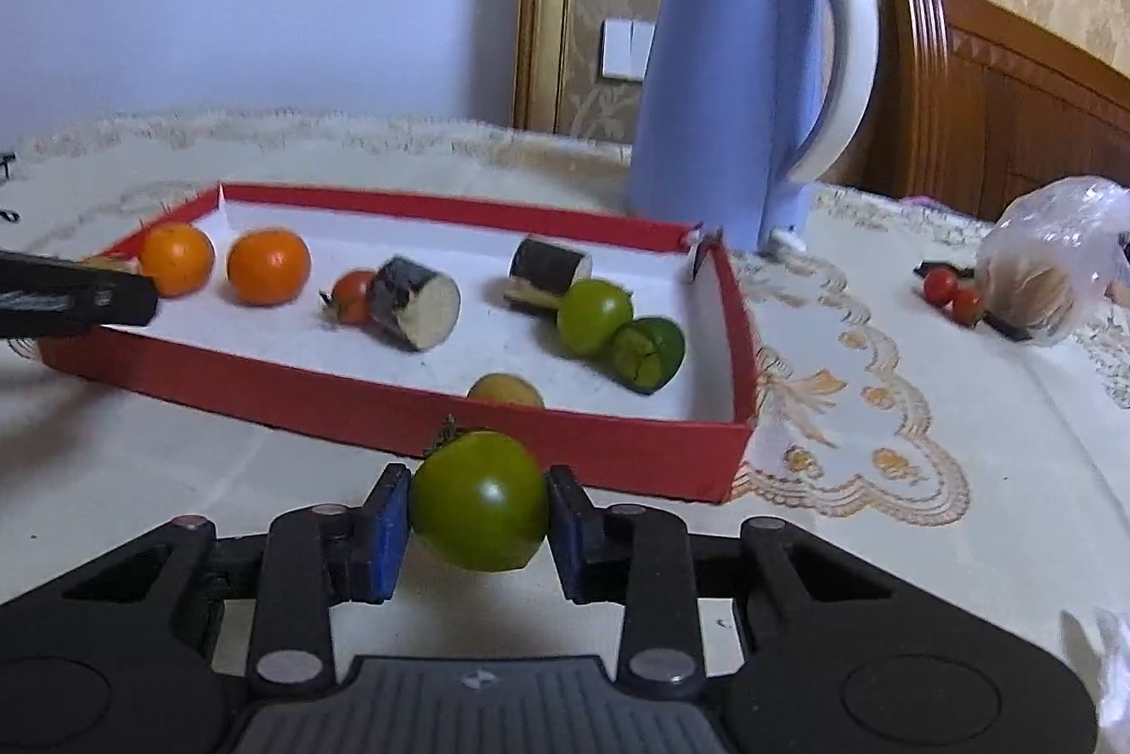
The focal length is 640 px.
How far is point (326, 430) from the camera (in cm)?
22.8
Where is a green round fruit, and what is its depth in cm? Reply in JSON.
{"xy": [595, 308], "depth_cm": 28.0}
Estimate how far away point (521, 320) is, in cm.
31.9
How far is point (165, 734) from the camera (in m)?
0.043
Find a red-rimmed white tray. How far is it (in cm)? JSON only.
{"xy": [283, 369], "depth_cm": 21.5}
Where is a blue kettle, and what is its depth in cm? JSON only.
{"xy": [731, 143], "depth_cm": 40.0}
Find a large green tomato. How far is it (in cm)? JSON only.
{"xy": [477, 496], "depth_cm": 12.3}
